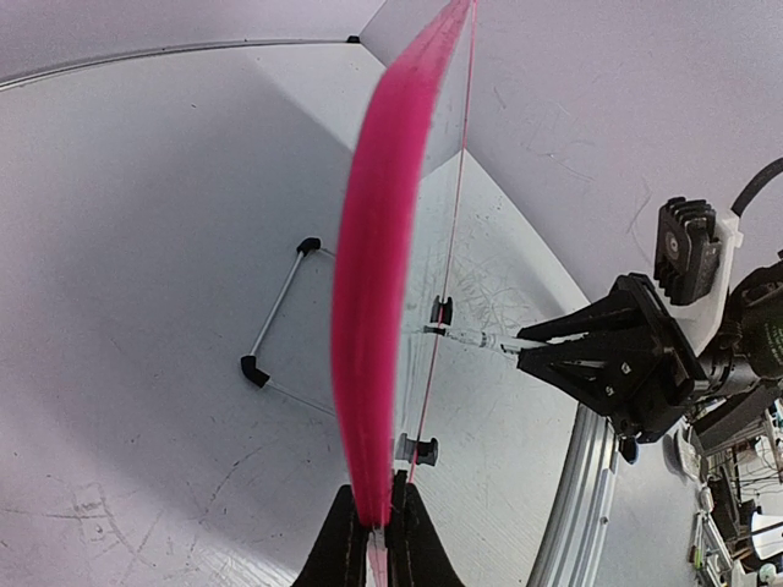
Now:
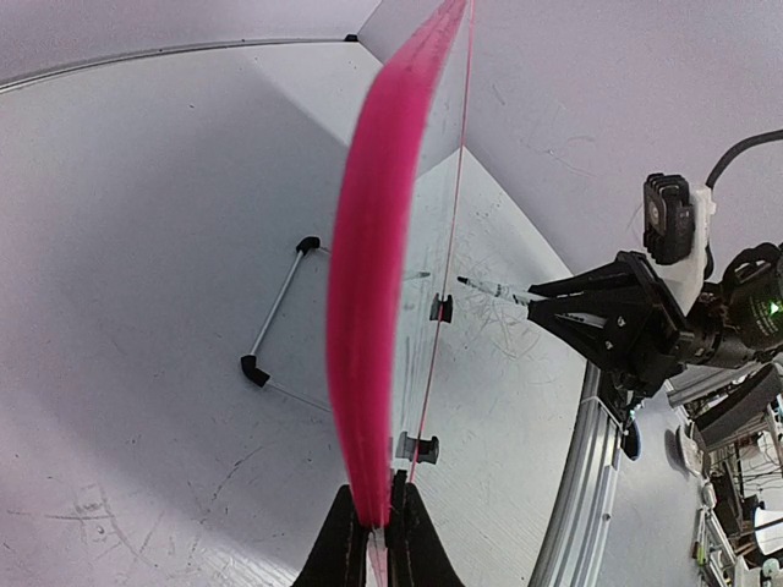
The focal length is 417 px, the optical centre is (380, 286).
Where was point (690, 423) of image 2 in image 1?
[688, 427]
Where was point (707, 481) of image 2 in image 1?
[705, 485]
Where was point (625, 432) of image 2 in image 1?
[623, 437]
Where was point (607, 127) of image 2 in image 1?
[608, 131]
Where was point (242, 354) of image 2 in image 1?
[242, 354]
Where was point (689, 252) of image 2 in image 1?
moved
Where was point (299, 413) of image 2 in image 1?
[298, 414]
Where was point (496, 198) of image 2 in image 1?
[496, 201]
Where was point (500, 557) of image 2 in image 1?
[498, 559]
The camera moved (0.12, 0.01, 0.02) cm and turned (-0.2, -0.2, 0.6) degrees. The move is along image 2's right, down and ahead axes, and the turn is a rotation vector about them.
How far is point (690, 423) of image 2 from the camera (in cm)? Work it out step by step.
Match in image 1: (688, 427)
Lens distortion: too large to triangulate
Depth by eye ≈ 77.9 cm
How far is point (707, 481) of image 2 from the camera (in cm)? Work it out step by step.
Match in image 1: (705, 485)
Lens distortion: too large to triangulate
Depth by eye ≈ 71.9 cm
